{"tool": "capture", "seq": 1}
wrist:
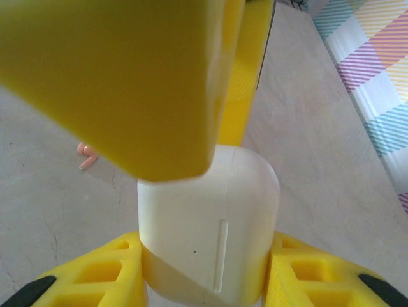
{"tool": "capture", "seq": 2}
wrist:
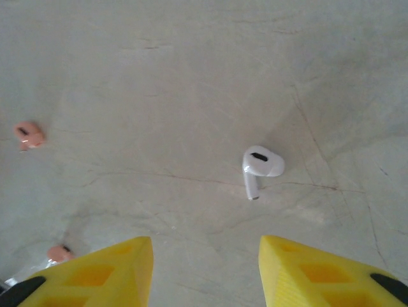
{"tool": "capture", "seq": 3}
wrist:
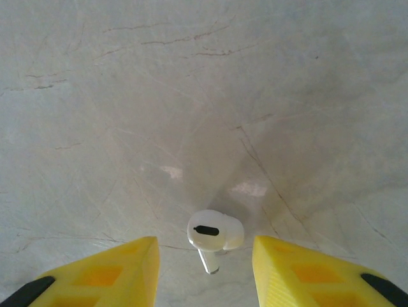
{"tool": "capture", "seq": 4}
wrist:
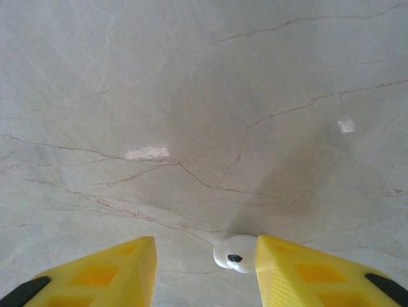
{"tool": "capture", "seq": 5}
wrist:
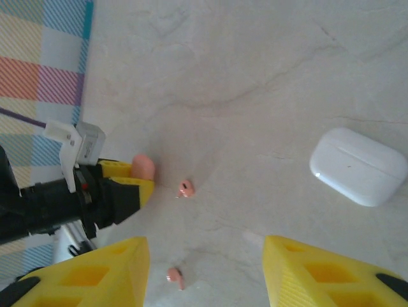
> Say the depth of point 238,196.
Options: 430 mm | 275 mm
275 mm
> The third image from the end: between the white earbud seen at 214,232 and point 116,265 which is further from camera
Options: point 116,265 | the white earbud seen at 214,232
the white earbud seen at 214,232
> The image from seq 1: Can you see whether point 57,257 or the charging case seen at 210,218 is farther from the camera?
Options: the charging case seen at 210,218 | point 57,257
point 57,257
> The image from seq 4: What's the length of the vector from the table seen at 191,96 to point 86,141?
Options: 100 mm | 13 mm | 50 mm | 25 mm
50 mm
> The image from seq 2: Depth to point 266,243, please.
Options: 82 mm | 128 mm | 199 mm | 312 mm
82 mm
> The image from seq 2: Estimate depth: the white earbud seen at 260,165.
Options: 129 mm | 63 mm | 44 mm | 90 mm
129 mm
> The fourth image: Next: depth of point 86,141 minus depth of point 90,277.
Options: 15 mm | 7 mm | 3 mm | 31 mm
31 mm
